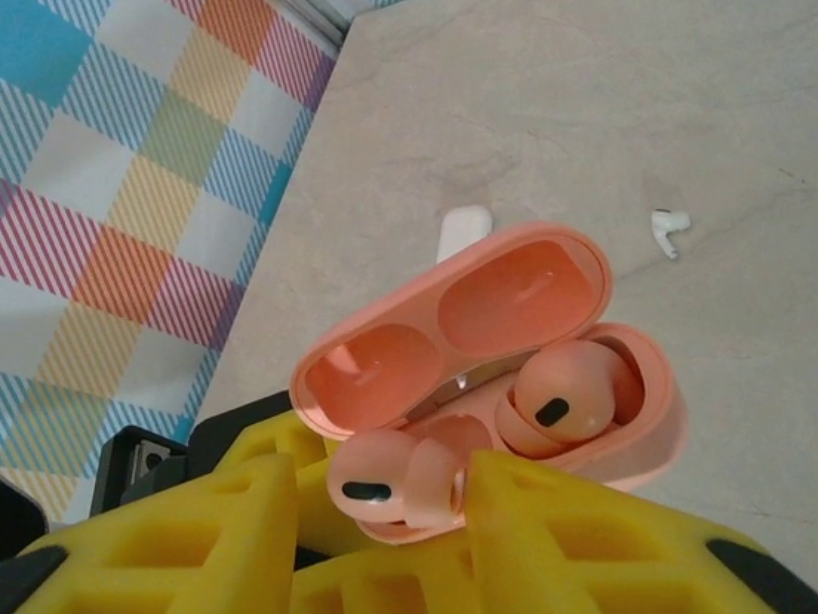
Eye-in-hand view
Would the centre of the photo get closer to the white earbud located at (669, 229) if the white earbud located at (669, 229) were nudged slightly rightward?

no

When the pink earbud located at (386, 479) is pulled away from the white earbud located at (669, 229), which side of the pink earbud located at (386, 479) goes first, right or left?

left

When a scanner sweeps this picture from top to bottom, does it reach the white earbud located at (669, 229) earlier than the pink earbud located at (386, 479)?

yes

